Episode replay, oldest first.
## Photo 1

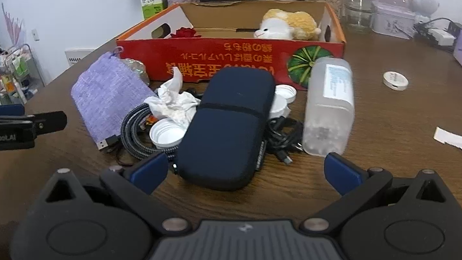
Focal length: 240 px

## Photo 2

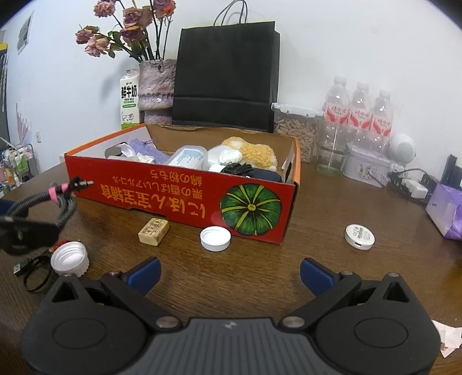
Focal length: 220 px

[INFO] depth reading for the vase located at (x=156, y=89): 493mm
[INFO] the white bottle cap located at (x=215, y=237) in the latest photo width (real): 31mm
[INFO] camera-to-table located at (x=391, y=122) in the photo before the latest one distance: 248mm
